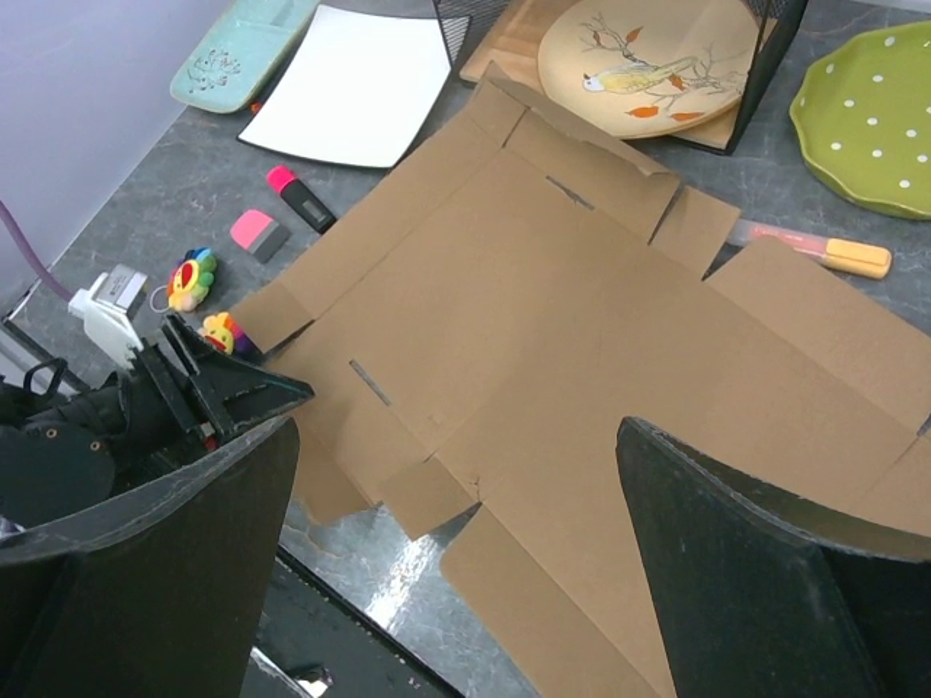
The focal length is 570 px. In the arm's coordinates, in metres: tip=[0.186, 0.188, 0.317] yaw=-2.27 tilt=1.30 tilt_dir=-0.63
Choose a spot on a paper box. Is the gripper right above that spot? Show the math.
Paper box: at (509, 298)
Where the gripper would land: (563, 542)
Offset right in the picture ≈ -0.031 m
Offset up in the picture ≈ 0.206 m
Picture right, in the arm's axes = (cos(yaw), sin(yaw)) = (cos(-2.27), sin(-2.27)) = (-0.644, -0.765)
Picture up, in the arm's axes = (-sin(yaw), cos(yaw)) = (0.765, -0.644)
Move = offset right · picture right + offset up · picture up = -0.031 · (-0.644, -0.765) + 0.206 · (0.765, -0.644) = (0.178, -0.109) m
Target = tip + move = (0.186, 0.188) + (0.178, -0.109) = (0.364, 0.079) m
Length of the move = √(0.178² + (-0.109)²) = 0.209 m
Lined up (within 0.02 m)? 0.209 ≥ 0.02, so no
